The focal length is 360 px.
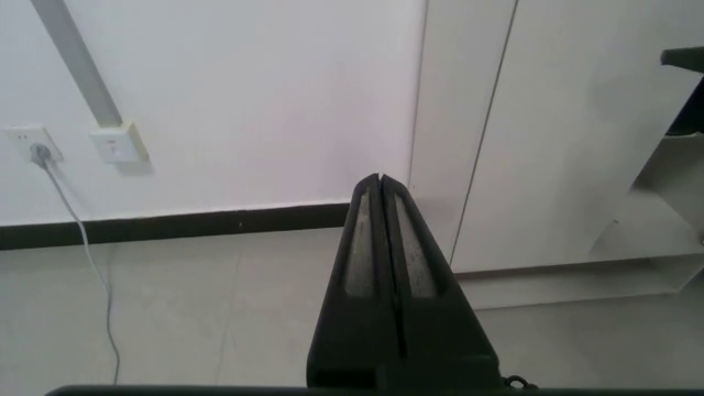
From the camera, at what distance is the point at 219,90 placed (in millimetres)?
545

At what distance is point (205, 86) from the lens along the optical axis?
538 mm

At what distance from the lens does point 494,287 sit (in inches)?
25.18

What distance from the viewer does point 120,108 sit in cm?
54.3

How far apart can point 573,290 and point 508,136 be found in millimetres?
437

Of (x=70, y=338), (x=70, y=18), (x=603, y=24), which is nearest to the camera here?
(x=603, y=24)

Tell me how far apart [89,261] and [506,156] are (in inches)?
29.38

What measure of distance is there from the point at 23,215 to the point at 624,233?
105.2 centimetres

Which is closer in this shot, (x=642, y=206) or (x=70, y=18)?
(x=70, y=18)

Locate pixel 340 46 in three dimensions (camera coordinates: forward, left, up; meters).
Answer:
(0.525, 0.017, 0.229)

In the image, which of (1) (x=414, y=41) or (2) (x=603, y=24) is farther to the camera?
(1) (x=414, y=41)

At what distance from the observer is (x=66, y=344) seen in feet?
1.882

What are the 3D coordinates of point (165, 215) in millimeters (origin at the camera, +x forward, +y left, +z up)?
(670, 351, -24)

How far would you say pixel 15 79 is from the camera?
1.648 feet

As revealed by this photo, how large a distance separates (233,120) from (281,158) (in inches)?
4.00

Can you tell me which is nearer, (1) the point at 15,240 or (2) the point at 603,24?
(2) the point at 603,24

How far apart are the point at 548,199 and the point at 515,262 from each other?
0.124 m

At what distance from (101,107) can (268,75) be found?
0.832 ft

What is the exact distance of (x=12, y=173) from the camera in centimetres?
58.6

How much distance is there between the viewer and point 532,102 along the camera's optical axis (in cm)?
35.6

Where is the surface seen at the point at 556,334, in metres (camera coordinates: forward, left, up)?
(0.605, -0.349, -0.227)

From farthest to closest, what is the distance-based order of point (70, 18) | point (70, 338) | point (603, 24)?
1. point (70, 338)
2. point (70, 18)
3. point (603, 24)

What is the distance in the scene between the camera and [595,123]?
38.4 cm
